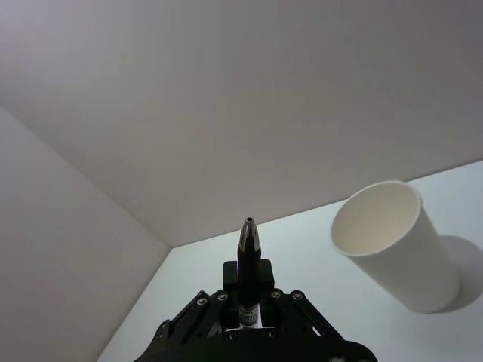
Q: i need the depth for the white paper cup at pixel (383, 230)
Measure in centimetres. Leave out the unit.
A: 31.0
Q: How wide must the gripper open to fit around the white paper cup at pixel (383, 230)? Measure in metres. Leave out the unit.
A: 0.071
